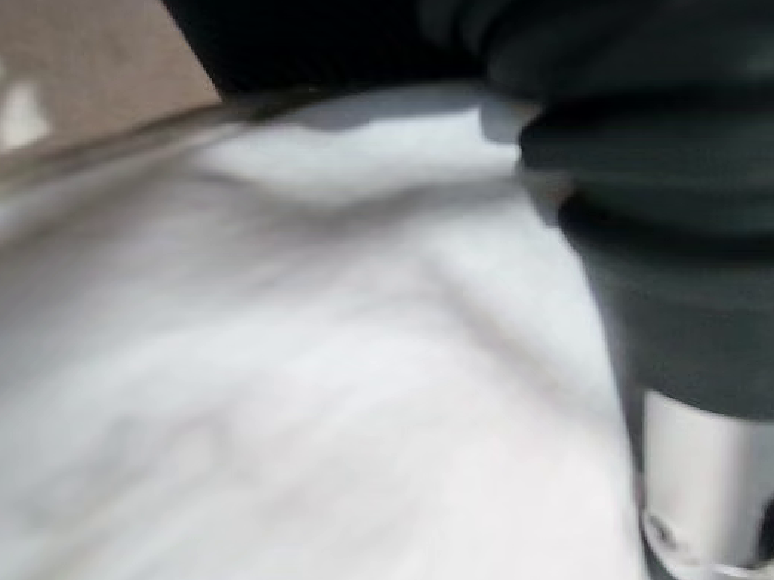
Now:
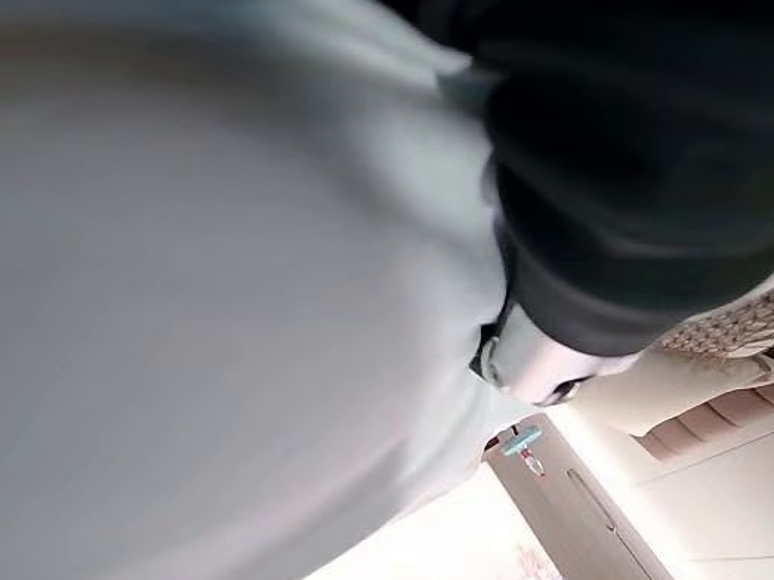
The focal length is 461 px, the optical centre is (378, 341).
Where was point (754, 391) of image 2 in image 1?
out of view
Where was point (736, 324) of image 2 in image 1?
out of view
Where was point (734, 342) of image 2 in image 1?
out of view
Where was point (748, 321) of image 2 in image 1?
out of view
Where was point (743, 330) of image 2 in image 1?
out of view
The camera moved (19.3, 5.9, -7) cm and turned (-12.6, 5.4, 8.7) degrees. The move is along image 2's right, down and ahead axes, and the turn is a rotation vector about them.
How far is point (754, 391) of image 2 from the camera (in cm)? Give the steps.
In image 1: out of view, so can't triangulate
Depth: about 115.5 cm
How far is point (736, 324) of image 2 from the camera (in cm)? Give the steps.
In image 1: out of view, so can't triangulate
Depth: about 99.4 cm
